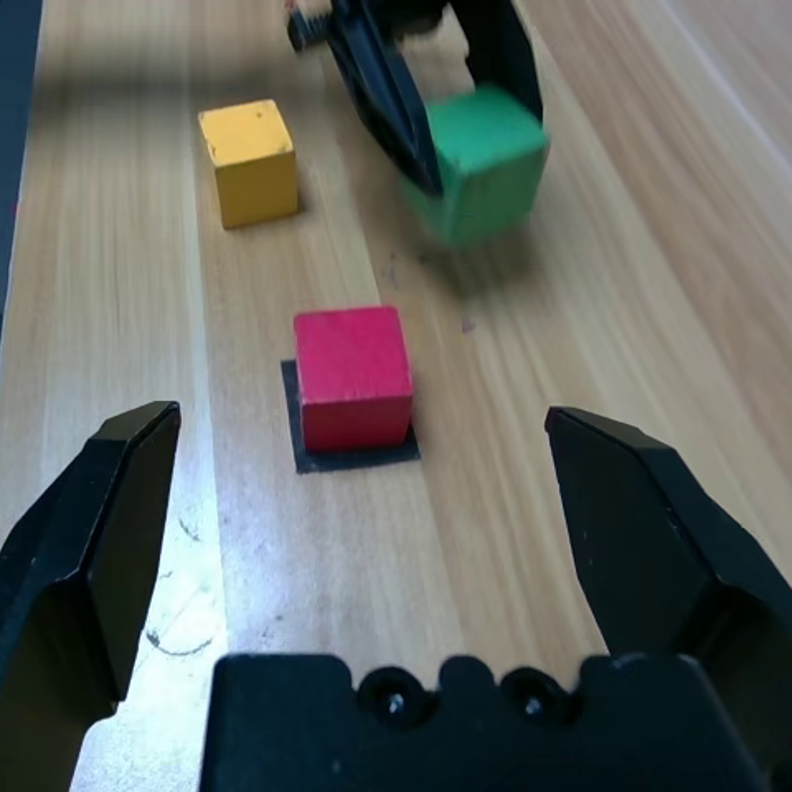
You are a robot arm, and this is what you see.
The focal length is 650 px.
What's the actual width across the red block seen at (353, 367)?
A) 0.108 m
B) 0.066 m
C) 0.041 m
D) 0.175 m
=> C)
Tell me the distance between the camera and the yellow block seen at (246, 136).
A) 0.107 m
B) 0.152 m
C) 0.215 m
D) 0.305 m
=> D)
Could you tell me the width of the yellow block seen at (246, 136)?
A) 0.037 m
B) 0.022 m
=> A)
What is the distance between the camera and the red block seen at (353, 367)?
A) 0.238 m
B) 0.153 m
=> A)
how long is the yellow block seen at (246, 136) actually, not in the image
A) 0.054 m
B) 0.017 m
C) 0.031 m
D) 0.095 m
=> A)
Compute the norm of the vector from the green block seen at (492, 147) to the yellow block seen at (246, 136).
A) 0.025 m
B) 0.054 m
C) 0.259 m
D) 0.118 m
=> D)
